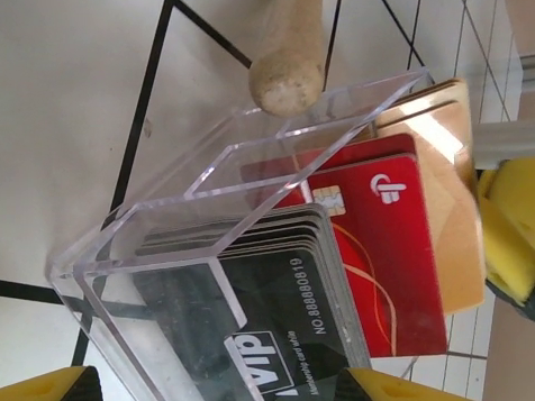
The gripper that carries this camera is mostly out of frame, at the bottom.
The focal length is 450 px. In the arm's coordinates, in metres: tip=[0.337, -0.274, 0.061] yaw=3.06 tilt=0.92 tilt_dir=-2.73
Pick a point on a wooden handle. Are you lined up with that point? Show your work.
Wooden handle: at (287, 72)
Spot straight below the gripper: (81, 336)
Gap right in the picture ≈ 0.040 m
Gap up in the picture ≈ 0.076 m
Picture right, in the arm's axes = (cos(yaw), sin(yaw)) = (cos(3.06), sin(3.06)) = (-0.997, 0.082)
Picture up, in the arm's axes = (-sin(yaw), cos(yaw)) = (-0.082, -0.997)
Move = gap right * picture right + gap up * picture up = 0.040 * (-0.997, 0.082) + 0.076 * (-0.082, -0.997) = (-0.046, -0.072) m
New position = tip + move = (0.337, -0.274) + (-0.046, -0.072) = (0.291, -0.346) m
Length of the move = sqrt((-0.046)^2 + (-0.072)^2) = 0.085 m
Lined up (within 0.02 m)? 0.085 >= 0.02, so no
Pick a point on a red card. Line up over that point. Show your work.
Red card: at (372, 198)
Spot straight below the gripper: (81, 336)
Gap right in the picture ≈ 0.065 m
Gap up in the picture ≈ 0.040 m
Picture right, in the arm's axes = (cos(yaw), sin(yaw)) = (cos(3.06), sin(3.06)) = (-0.997, 0.082)
Picture up, in the arm's axes = (-sin(yaw), cos(yaw)) = (-0.082, -0.997)
Move = gap right * picture right + gap up * picture up = 0.065 * (-0.997, 0.082) + 0.040 * (-0.082, -0.997) = (-0.068, -0.035) m
New position = tip + move = (0.337, -0.274) + (-0.068, -0.035) = (0.269, -0.309) m
Length of the move = sqrt((-0.068)^2 + (-0.035)^2) = 0.076 m
Lined up before moving (within 0.02 m)? 0.076 >= 0.02, so no
